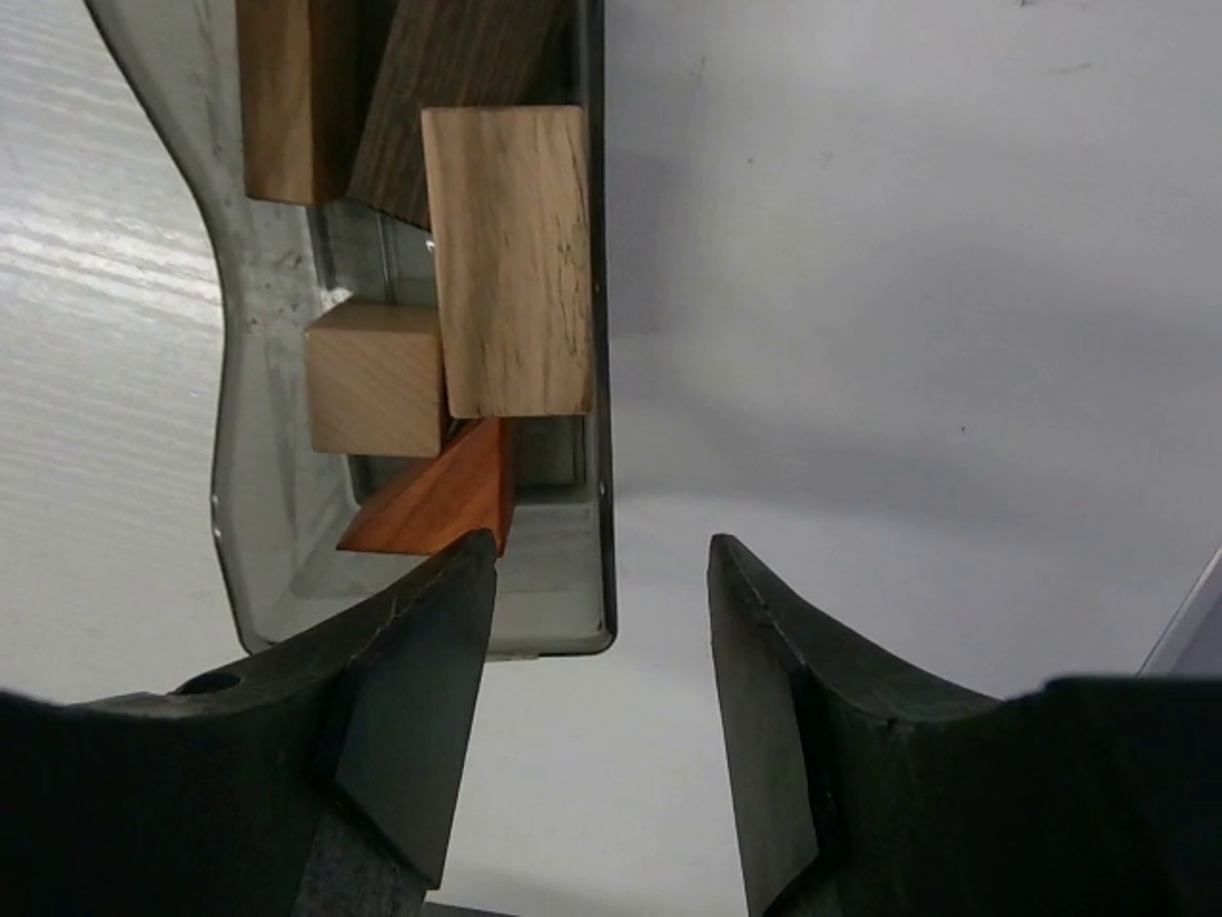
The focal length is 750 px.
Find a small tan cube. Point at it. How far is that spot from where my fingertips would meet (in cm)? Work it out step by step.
Where the fingertips would meet: at (599, 548), depth ≈ 14.9 cm
Small tan cube: at (377, 377), depth ≈ 16.7 cm
Forward = object depth - fingertip depth = 16.7 - 14.9 = 1.8 cm
Right of the fingertips ≈ -5.0 cm
Down from the fingertips ≈ -3.6 cm
Distance = √(forward² + right² + down²) = √(1.8² + (-5.0)² + (-3.6)²) = 6.4 cm
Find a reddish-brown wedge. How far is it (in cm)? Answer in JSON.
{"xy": [443, 507], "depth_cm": 18.0}
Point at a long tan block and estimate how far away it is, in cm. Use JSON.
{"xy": [506, 258], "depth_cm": 14.3}
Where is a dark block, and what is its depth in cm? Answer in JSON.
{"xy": [468, 58], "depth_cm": 14.2}
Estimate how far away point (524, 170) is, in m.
0.137
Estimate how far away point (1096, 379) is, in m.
0.200
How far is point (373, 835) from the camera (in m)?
0.080
